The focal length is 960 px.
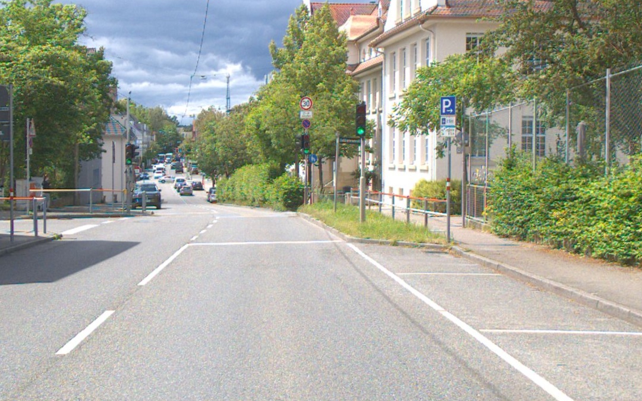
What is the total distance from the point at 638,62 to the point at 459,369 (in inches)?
515

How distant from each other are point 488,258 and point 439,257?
1.74 meters

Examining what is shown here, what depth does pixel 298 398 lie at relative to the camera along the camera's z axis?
7029mm

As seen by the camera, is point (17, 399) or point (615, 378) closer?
point (17, 399)

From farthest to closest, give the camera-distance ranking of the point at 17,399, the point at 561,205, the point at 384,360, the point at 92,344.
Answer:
the point at 561,205
the point at 92,344
the point at 384,360
the point at 17,399

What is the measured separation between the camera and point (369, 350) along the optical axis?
29.5ft

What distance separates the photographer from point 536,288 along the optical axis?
14.8 meters

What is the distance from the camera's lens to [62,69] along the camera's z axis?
43.1m

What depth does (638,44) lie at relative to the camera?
17172 mm

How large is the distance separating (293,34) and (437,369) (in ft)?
224

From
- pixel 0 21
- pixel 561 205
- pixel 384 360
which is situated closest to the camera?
pixel 384 360

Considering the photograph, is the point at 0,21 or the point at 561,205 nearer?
the point at 561,205

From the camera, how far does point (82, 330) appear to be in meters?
10.1

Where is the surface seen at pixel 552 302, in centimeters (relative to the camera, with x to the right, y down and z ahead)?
(306, 128, 1306)

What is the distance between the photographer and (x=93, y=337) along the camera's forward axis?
9.62 meters

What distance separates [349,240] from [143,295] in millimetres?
11102

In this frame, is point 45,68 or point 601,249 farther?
point 45,68

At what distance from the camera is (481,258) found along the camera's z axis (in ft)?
62.3

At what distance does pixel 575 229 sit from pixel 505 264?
8.43 ft

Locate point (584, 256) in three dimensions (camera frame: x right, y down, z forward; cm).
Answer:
(495, 100, 1860)

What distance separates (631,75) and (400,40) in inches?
1408

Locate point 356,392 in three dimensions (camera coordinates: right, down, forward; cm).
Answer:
(26, 135, 718)

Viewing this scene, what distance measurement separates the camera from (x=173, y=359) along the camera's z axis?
8361mm
